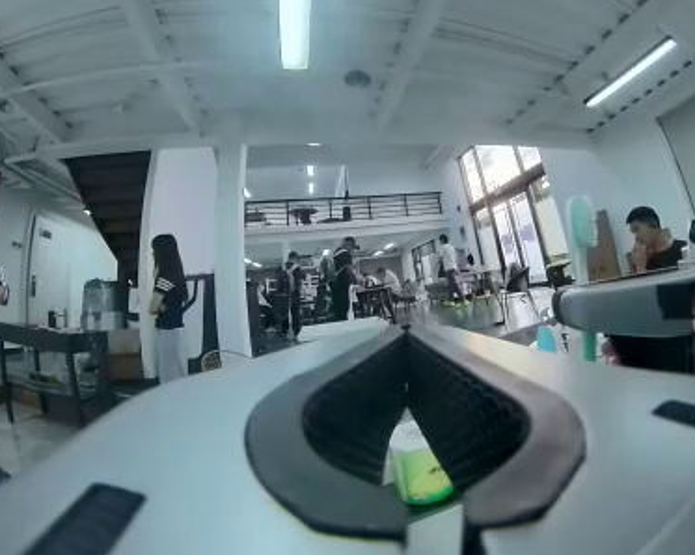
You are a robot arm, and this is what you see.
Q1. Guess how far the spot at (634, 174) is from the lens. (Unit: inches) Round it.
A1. Approximately 102 in

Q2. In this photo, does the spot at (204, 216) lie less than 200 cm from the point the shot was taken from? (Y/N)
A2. N

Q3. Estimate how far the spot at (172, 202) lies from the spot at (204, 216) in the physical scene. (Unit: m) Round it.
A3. Approximately 0.64 m

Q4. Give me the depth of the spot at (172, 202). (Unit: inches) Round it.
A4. Approximately 109 in

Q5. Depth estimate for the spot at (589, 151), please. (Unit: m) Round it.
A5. Approximately 3.15 m

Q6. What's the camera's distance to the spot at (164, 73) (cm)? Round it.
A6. Approximately 156 cm

